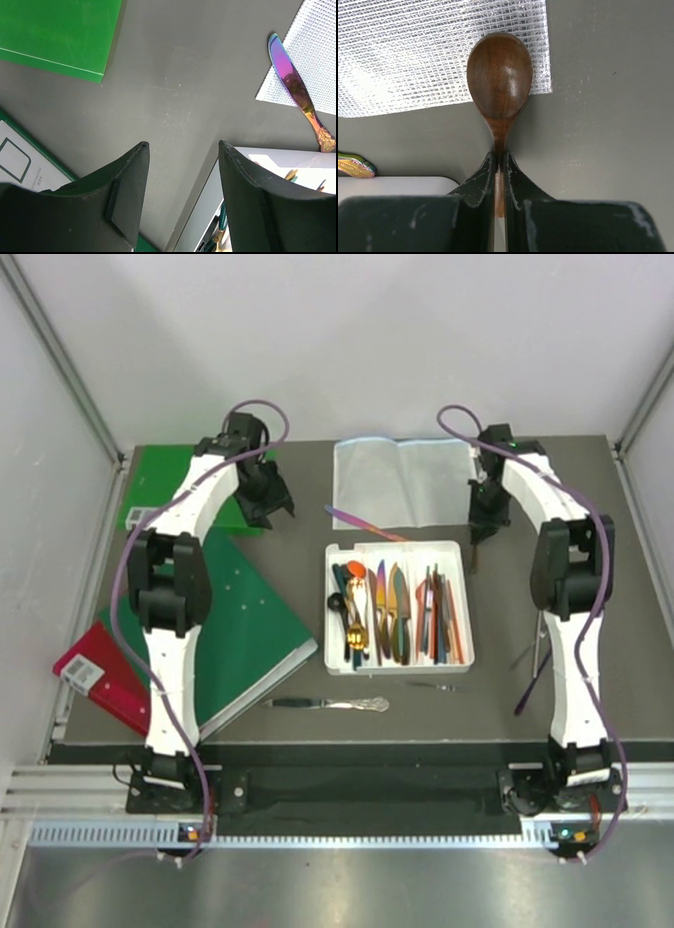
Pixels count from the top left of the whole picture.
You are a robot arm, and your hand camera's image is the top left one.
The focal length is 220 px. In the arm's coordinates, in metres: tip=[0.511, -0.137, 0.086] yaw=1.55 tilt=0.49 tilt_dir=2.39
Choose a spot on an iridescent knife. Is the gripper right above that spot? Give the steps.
Iridescent knife: pixel (296, 90)
Where the gripper would land: (160, 107)
Offset right in the image ≈ 0.149 m
Offset up in the image ≈ -0.002 m
Image right, in the arm's axes = (cos(yaw), sin(yaw)) = (cos(1.55), sin(1.55)) = (0.021, 1.000)
Image up, in the arm's axes = (-sin(yaw), cos(yaw)) = (-1.000, 0.021)
Move = offset right × image right + offset up × image up = 0.149 × (0.021, 1.000) + (-0.002) × (-1.000, 0.021) = (0.005, 0.149) m
Goal = tip + move = (0.511, -0.137) + (0.005, 0.149) = (0.516, 0.012) m
Length of the move = √(0.005² + 0.149²) = 0.149 m
Lined up (within 0.02 m)? 0.149 ≥ 0.02, so no
